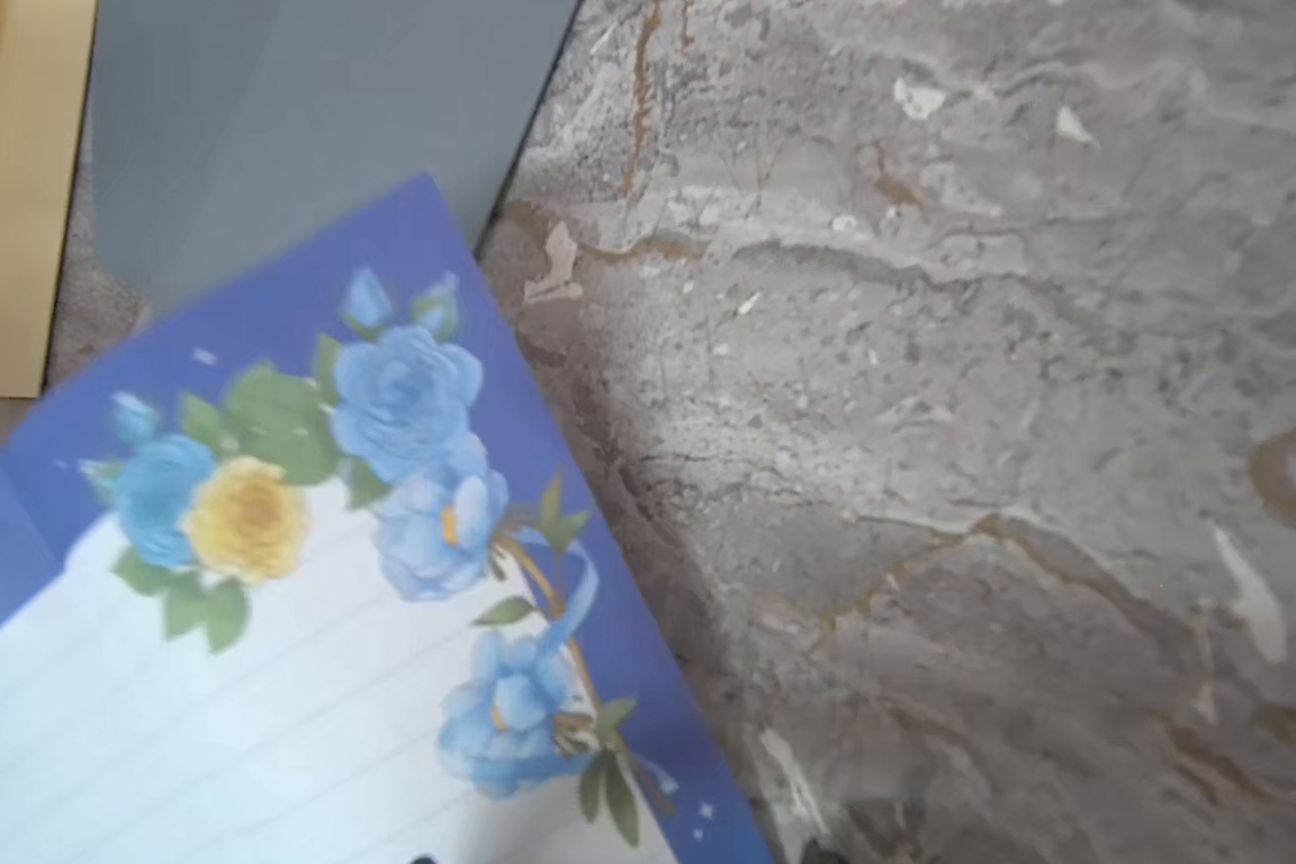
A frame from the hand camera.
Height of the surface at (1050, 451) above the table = 0.00m.
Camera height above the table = 0.10m.
